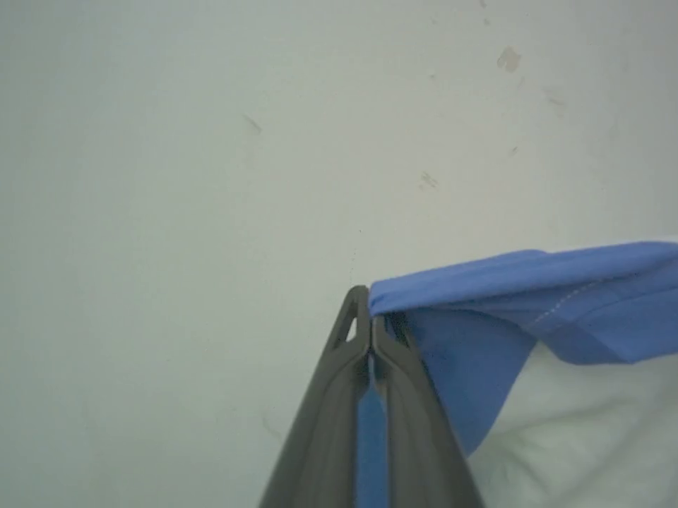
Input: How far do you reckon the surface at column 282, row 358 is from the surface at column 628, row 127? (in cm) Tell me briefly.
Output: Estimated: 38.0 cm.
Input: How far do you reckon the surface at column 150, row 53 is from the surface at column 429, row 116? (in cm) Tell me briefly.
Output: Estimated: 23.3 cm.
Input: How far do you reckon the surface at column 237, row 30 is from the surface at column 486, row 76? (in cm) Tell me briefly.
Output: Estimated: 21.4 cm.
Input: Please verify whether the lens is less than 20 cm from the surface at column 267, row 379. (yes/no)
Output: No.
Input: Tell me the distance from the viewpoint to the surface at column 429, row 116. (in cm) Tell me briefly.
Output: That's 29.4 cm.
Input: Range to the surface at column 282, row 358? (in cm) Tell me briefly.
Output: It's about 30.7 cm away.
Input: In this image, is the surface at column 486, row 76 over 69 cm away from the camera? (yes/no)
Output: No.
